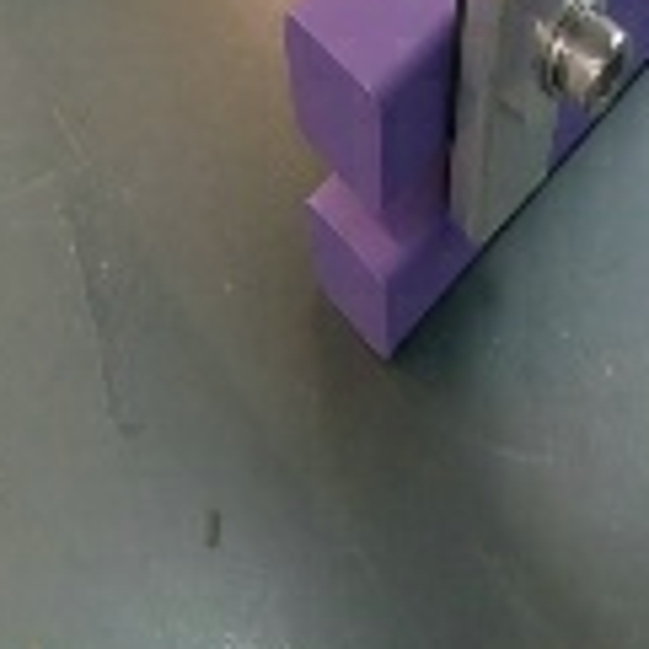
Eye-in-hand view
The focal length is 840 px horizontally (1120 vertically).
1. distance from camera to the spot at pixel (522, 45)? Measure in centimetres.
Approximately 11.7 cm.
2. Depth estimate for the spot at pixel (50, 539), please. Measure in centimetres.
Looks like 14.7 cm.
3. I'm trying to tell which is farther from the camera, the spot at pixel (126, 297) or the spot at pixel (463, 598).
The spot at pixel (126, 297) is more distant.
4. From where this photo was taken, how far away is the spot at pixel (394, 565)? Measure in centimetres.
14.3 cm or so.
